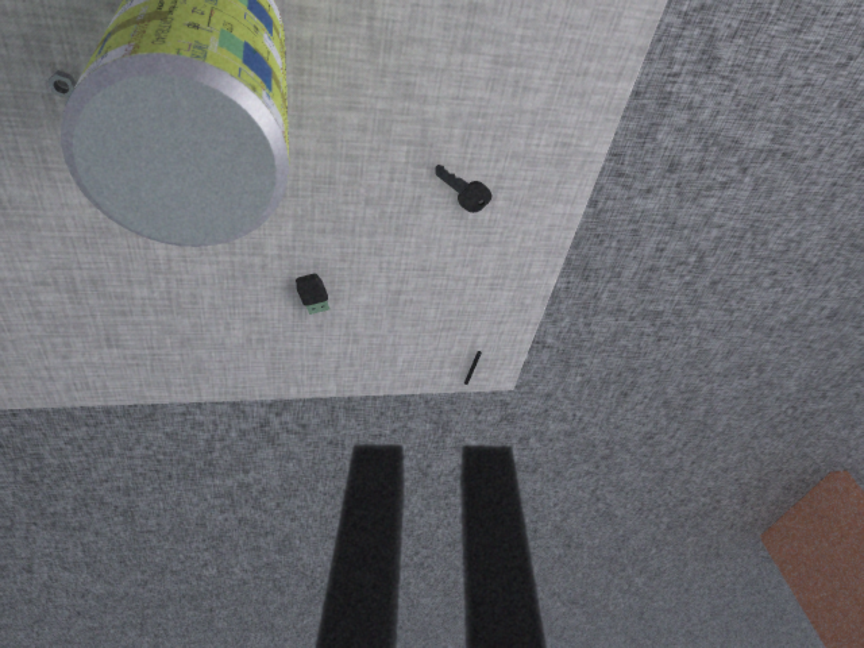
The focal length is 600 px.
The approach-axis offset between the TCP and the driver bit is 10in.
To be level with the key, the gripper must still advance 10in.
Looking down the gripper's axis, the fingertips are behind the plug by 9in.
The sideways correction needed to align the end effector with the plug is 3in to the left.
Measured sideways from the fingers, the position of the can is 3in to the left.
